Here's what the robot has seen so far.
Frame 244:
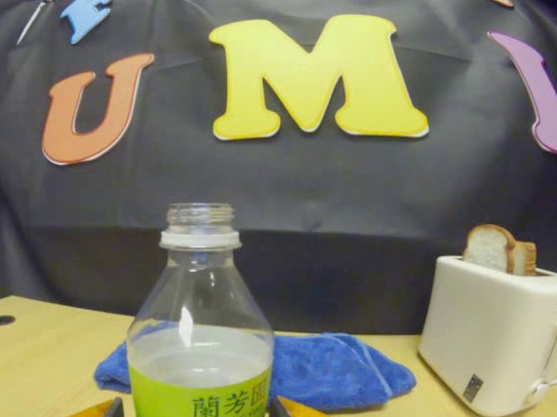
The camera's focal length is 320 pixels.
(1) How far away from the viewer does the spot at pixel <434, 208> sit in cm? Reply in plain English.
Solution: I'd say 43.2 cm.
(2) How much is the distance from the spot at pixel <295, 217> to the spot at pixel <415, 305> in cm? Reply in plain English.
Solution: I get 24.9 cm.
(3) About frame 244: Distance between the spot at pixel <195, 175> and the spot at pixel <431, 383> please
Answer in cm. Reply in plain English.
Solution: Close to 49.9 cm.
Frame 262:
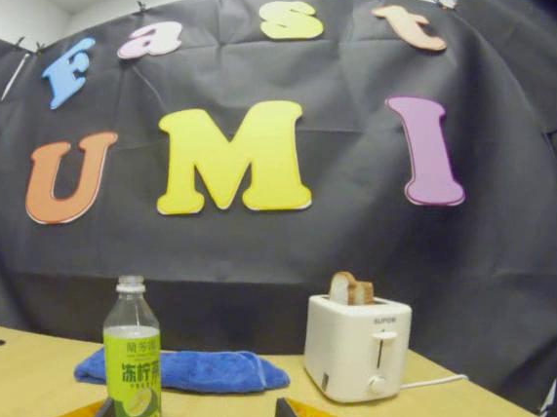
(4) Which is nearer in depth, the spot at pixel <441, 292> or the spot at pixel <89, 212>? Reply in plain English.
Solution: The closer one is the spot at pixel <441, 292>.
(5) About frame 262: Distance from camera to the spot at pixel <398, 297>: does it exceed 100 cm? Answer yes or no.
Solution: no
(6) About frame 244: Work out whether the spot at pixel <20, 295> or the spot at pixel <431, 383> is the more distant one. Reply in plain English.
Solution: The spot at pixel <20, 295>.
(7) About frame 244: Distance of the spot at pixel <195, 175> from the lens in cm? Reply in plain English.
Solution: Estimated at 51.1 cm.
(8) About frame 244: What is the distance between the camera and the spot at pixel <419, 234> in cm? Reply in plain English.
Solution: Estimated at 43.4 cm.
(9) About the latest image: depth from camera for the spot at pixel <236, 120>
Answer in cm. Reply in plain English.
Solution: Looks like 75.7 cm.
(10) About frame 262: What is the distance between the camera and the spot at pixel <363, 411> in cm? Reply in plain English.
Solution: Roughly 34.5 cm.
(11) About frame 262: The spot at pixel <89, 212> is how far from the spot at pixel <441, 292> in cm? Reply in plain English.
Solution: Best guess: 88.3 cm.
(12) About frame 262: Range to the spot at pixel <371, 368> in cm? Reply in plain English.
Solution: Roughly 37.1 cm.
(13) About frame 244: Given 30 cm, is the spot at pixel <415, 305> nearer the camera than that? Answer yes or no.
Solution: no
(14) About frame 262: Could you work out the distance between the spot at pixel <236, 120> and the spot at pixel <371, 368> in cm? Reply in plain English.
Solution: 67.0 cm or so.
